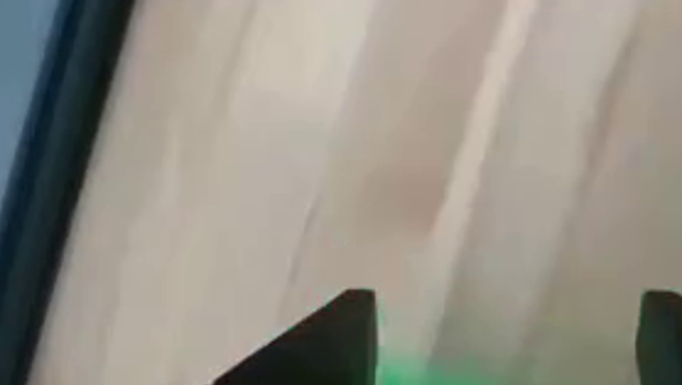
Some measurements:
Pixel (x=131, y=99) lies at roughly 13 inches from the camera.
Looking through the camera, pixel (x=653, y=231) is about 10 inches away.
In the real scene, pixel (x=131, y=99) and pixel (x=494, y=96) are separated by 6 inches, point to point.
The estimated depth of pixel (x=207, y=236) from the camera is 12 inches.
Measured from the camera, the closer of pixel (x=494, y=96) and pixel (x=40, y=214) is pixel (x=494, y=96).
